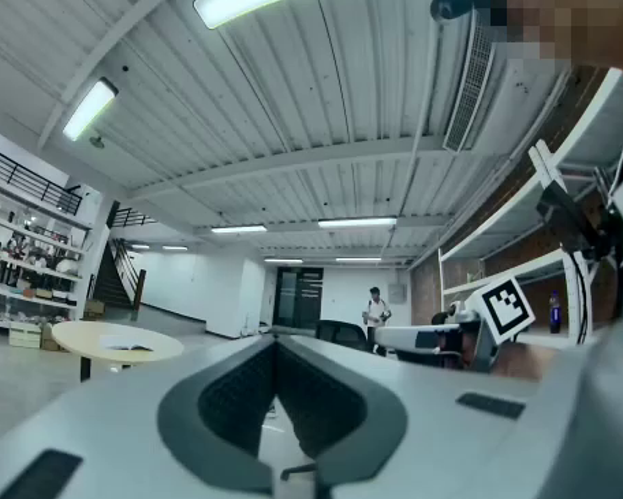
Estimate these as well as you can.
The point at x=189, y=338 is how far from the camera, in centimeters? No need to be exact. 451 cm
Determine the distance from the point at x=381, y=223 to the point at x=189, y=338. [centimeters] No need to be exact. 516 cm
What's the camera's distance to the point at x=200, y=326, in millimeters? 5303 mm
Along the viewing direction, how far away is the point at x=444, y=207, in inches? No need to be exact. 134 in
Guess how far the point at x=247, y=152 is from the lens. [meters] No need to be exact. 2.26 m
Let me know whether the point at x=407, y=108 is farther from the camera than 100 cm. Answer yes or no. yes
